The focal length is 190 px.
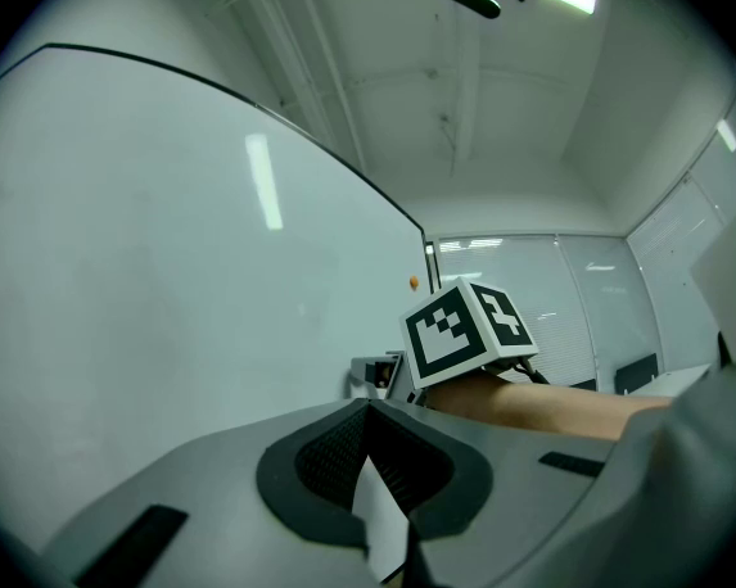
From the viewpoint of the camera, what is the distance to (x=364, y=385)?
0.271 metres

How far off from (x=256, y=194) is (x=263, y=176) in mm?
41

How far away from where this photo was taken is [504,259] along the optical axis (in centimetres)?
155.7

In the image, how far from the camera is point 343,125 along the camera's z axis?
1679mm

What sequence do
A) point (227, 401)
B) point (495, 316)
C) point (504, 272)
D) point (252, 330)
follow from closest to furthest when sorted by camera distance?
point (495, 316) < point (227, 401) < point (252, 330) < point (504, 272)

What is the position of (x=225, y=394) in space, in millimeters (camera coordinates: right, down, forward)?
(-133, 93, 143)

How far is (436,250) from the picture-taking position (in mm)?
1699

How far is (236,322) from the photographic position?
0.567 ft

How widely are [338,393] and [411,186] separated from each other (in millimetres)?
2325

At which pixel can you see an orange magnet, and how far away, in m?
[415, 284], 0.472 m

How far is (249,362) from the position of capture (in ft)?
0.558

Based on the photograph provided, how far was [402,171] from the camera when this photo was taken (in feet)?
7.058

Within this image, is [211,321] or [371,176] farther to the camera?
[371,176]

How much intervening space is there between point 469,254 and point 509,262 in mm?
380

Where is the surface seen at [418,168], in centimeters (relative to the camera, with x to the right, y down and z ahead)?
(60.7, -152.8, 211.4)

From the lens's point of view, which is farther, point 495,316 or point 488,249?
point 488,249

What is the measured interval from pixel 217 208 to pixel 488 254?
6.332 ft

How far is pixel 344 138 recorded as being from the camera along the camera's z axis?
1813 mm
